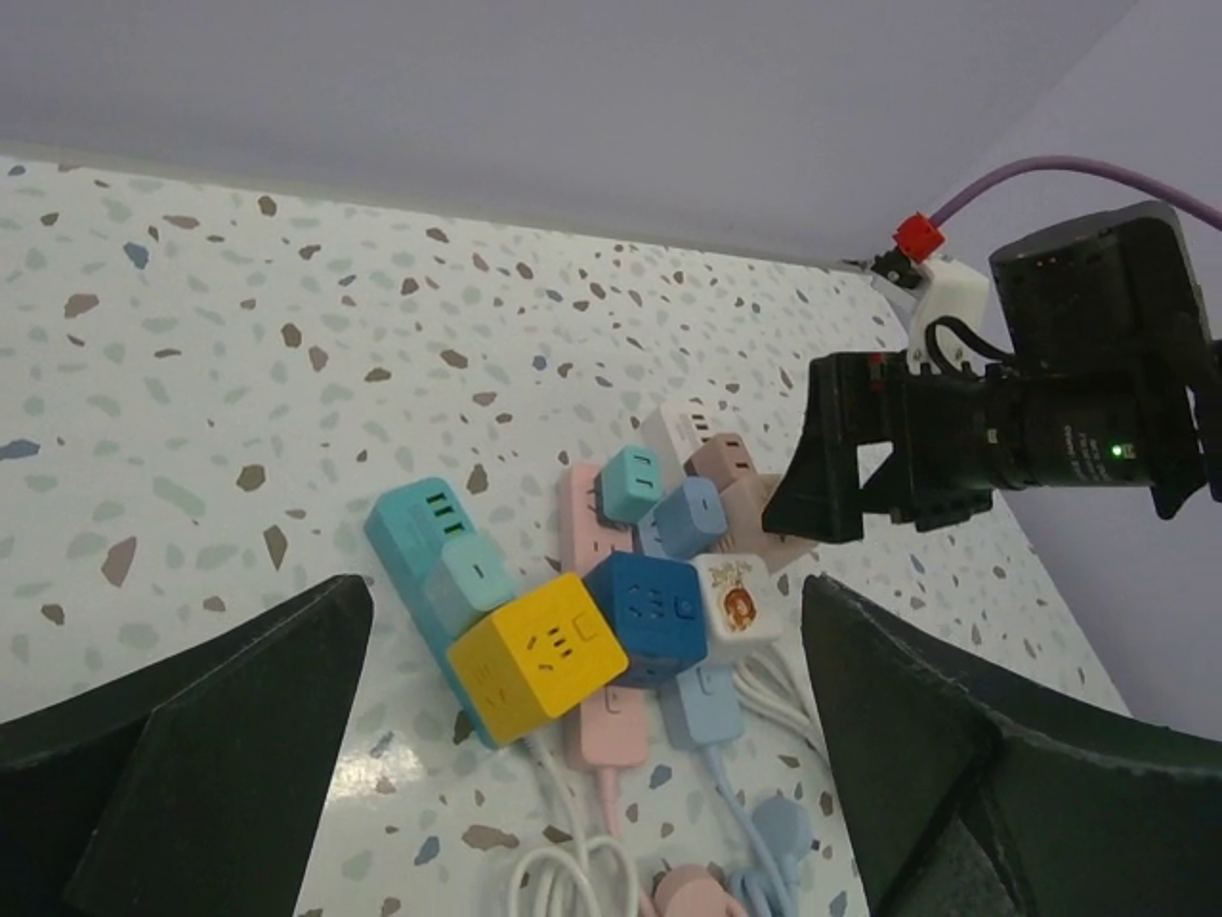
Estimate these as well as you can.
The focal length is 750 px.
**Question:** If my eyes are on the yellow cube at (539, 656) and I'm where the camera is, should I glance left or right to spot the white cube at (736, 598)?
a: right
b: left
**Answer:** a: right

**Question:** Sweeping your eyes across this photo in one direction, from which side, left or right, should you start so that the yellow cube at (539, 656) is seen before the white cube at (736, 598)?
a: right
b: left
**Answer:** b: left

